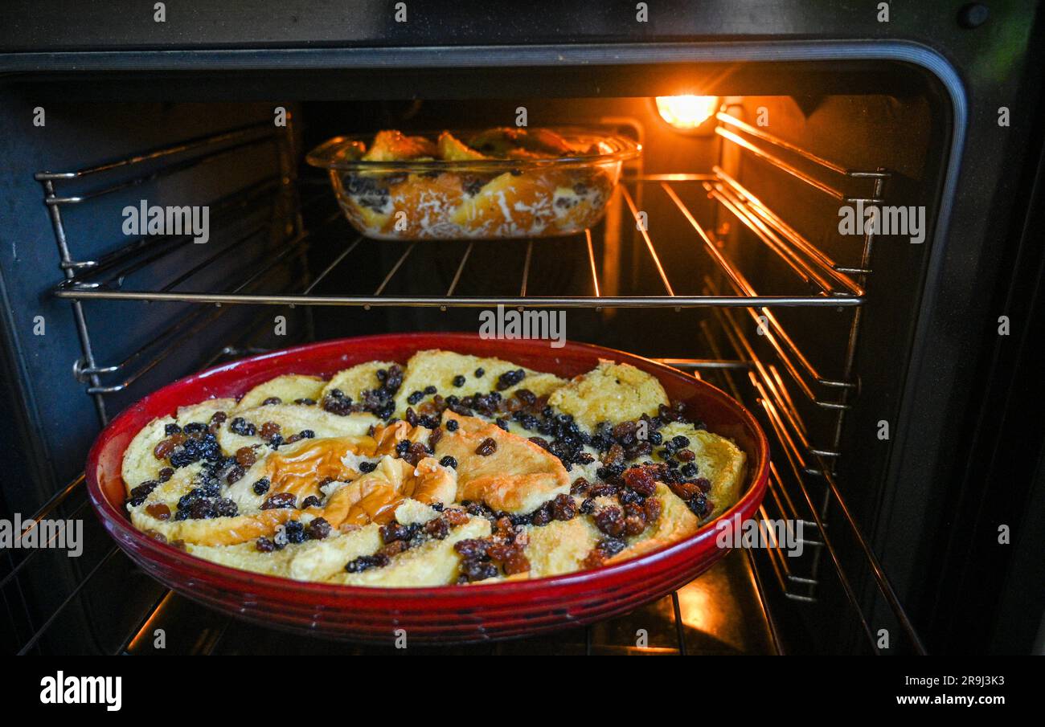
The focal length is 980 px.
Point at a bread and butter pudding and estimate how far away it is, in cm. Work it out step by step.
Location: (432, 471)
Opposite edges: (126, 483), (741, 463)
Size in pixels = sqrt((741 - 126)^2 + (483 - 463)^2) = 615 px
Real size ≈ 33.5 cm
Distance from the camera = focal length * real size / size in pixels = 980 * 33.5 / 615 = 53.4 cm
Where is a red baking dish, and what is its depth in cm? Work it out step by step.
Location: (448, 600)
Opposite edges: (97, 511), (751, 511)
Size in pixels = 751 - 97 = 654 px
Real size ≈ 29.9 cm
Distance from the camera = focal length * real size / size in pixels = 980 * 29.9 / 654 = 44.8 cm
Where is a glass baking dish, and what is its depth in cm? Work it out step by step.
Location: (476, 181)
Opposite edges: (331, 184), (620, 174)
Size in pixels = sqrt((620 - 331)^2 + (184 - 174)^2) = 289 px
Real size ≈ 20.1 cm
Distance from the camera = focal length * real size / size in pixels = 980 * 20.1 / 289 = 68.2 cm
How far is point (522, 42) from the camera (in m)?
0.466
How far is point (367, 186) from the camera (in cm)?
68.1
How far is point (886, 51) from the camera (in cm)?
45.7
